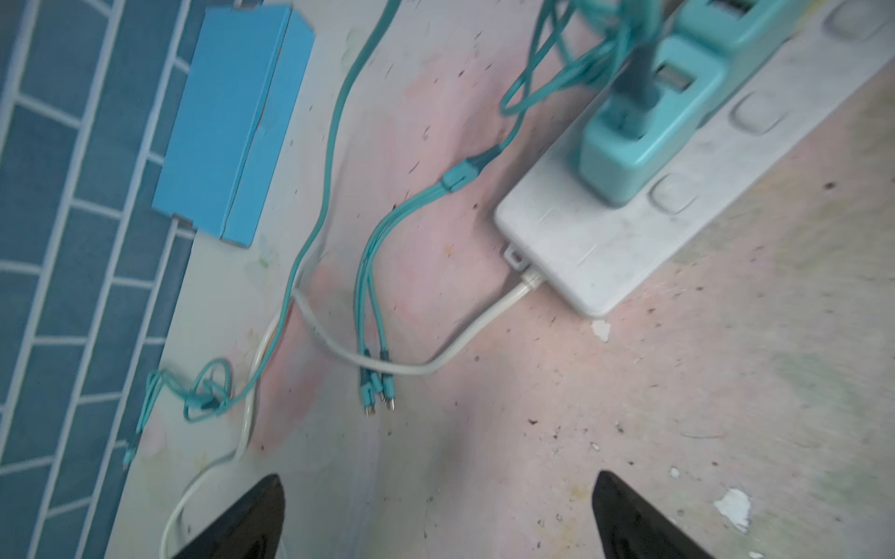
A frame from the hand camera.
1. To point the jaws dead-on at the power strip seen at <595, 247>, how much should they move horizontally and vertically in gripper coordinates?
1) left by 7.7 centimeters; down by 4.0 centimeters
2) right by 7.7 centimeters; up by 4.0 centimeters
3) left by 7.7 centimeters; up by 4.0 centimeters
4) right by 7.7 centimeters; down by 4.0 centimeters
2
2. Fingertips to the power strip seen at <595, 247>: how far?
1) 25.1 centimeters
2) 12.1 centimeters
2
